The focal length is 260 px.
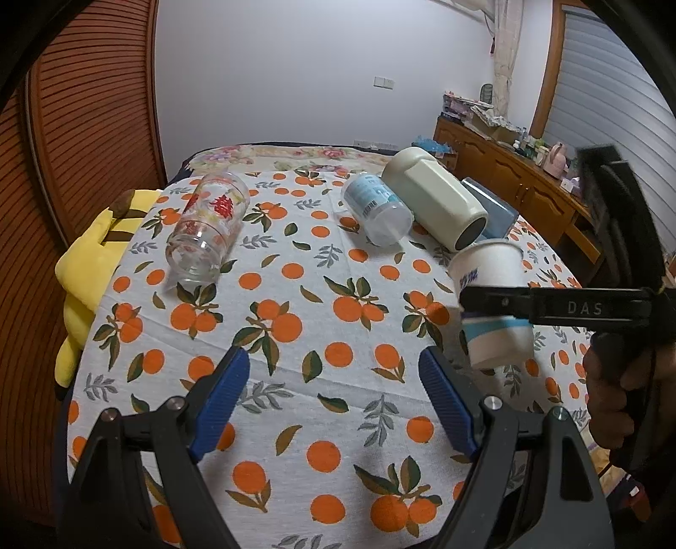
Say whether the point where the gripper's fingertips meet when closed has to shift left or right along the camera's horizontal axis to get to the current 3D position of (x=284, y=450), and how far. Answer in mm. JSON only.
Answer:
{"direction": "left", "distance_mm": 31}

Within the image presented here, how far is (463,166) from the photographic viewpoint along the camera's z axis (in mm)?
1737

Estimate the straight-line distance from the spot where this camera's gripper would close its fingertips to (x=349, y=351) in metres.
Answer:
0.063

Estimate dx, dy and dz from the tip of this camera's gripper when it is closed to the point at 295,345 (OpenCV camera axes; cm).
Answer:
(-3.0, 1.3, 5.7)

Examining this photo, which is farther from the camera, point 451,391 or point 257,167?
point 257,167

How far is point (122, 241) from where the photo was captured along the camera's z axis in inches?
14.91

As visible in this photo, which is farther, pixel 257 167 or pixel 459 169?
pixel 459 169

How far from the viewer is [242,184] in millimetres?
249

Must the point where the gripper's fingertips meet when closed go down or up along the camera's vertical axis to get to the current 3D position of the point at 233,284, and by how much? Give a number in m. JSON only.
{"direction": "up", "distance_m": 0.032}

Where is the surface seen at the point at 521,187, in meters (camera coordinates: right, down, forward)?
(1.160, -0.584, 1.241)

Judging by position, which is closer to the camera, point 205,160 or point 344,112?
point 205,160

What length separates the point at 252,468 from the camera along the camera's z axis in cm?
12.0

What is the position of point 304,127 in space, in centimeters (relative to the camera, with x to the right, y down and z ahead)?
(-26.0, -125.9, 185.1)

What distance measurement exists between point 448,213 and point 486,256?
0.366 ft

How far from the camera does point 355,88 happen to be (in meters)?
1.664

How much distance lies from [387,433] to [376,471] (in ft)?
0.093

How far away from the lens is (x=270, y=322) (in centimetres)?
19.8

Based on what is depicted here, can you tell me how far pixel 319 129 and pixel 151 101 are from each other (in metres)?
1.449

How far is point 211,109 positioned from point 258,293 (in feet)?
6.870

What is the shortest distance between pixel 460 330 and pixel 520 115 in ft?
7.565

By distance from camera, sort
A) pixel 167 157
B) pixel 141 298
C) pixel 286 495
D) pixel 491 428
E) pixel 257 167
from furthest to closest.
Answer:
pixel 167 157
pixel 257 167
pixel 141 298
pixel 286 495
pixel 491 428

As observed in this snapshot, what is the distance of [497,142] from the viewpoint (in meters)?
1.390

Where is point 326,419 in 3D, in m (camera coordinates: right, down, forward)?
(-0.006, 0.090, 0.151)

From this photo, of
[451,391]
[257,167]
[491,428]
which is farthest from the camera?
[257,167]

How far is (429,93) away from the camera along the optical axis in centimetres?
174.5

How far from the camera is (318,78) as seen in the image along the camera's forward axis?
61.02 inches

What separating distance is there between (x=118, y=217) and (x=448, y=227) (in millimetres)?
596
